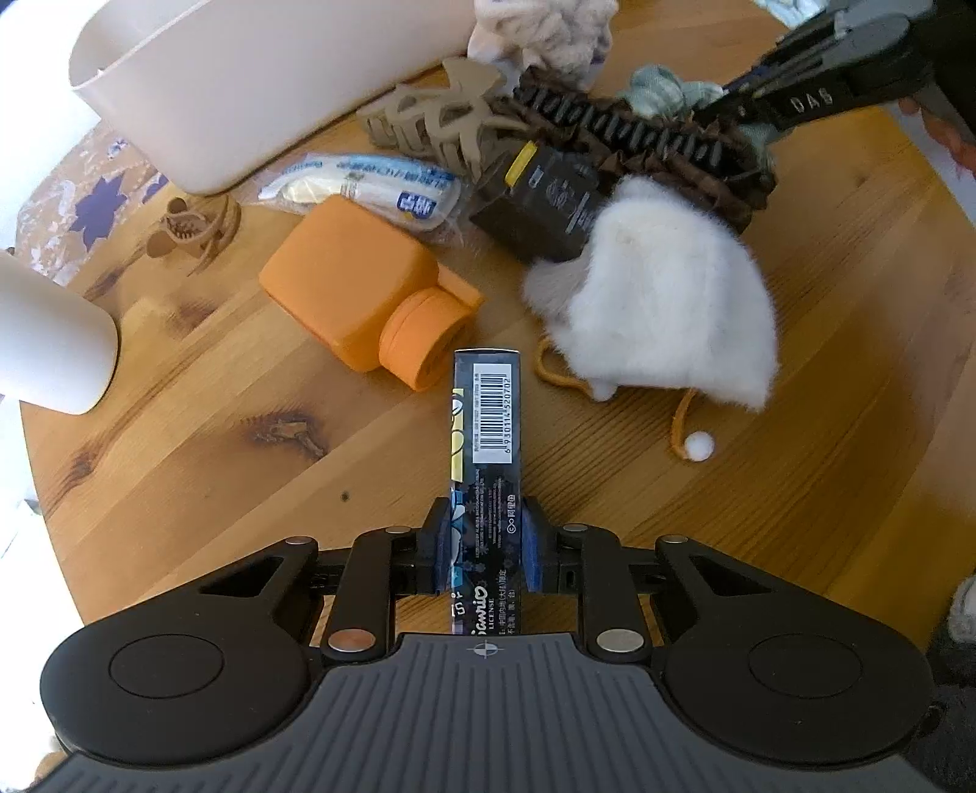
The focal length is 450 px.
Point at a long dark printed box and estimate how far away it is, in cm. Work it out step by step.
Position in the image: (486, 461)
Opposite edges: (451, 492), (520, 492)
Span in pixels = 520 − 451 = 69 px
Physical span ≈ 2.1 cm
Distance = focal length × physical span / span in pixels = 450 × 2.1 / 69 = 13.7 cm
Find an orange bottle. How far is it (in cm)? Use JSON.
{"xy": [364, 287], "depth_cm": 14.6}
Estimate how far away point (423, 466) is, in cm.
16.1
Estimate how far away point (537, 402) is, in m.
0.172
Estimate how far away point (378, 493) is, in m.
0.159
